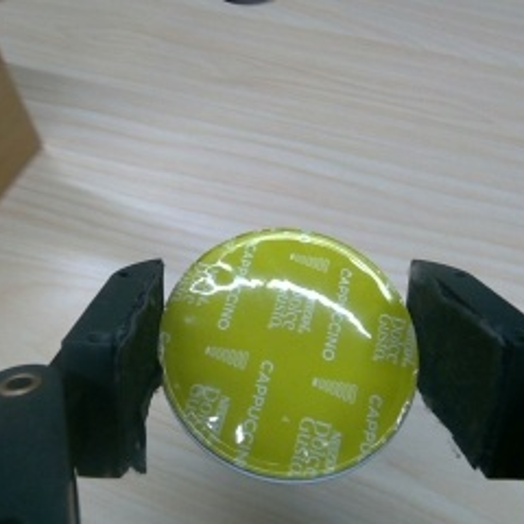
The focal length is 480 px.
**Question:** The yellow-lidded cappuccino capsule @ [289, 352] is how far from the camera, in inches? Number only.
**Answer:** 3.2

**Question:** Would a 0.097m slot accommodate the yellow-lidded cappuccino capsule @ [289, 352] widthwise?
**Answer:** Yes

